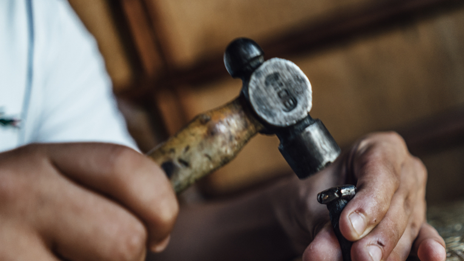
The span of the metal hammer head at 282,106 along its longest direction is 92 millimeters.
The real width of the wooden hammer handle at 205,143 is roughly 32 millimeters.
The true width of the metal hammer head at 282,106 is 36 millimeters.
